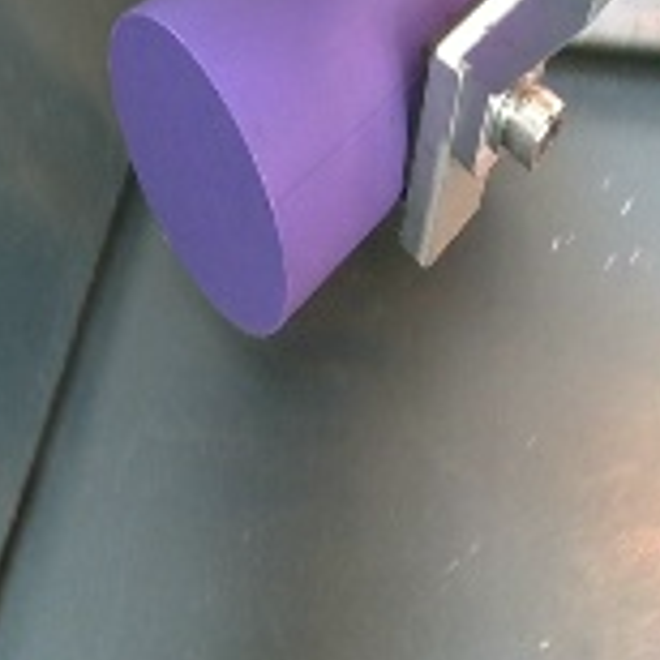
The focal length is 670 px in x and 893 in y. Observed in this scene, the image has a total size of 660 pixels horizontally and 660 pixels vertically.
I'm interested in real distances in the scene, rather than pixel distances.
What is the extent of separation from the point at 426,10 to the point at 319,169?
1.47 inches

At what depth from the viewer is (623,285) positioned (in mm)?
167

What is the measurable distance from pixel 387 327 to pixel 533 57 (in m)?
0.061

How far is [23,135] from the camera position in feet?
0.472

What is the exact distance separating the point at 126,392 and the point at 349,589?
0.187ft

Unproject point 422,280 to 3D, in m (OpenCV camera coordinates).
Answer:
(0.022, -0.009, 0.165)

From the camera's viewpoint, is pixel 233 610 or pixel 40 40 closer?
pixel 233 610

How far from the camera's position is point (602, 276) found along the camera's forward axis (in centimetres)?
16.9

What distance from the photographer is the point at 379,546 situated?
0.134 metres

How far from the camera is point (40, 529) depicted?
13.1 cm

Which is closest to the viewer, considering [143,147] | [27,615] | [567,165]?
[27,615]

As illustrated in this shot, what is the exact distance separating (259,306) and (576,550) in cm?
7.2

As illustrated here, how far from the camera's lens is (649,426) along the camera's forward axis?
0.490 feet

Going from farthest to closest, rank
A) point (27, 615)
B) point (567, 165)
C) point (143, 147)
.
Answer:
point (567, 165) > point (143, 147) > point (27, 615)

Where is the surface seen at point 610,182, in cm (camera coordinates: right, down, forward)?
(7.6, -3.0, 18.5)

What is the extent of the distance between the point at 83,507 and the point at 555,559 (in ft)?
0.304

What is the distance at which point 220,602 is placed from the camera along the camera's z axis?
4.99 inches

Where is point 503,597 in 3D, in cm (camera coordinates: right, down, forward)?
(3.2, 3.7, 13.0)

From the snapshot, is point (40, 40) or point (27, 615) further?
point (40, 40)

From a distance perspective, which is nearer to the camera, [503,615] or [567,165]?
[503,615]

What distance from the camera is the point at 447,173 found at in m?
0.131

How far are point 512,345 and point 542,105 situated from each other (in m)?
0.053

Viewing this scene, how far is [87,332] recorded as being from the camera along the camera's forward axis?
0.501 ft
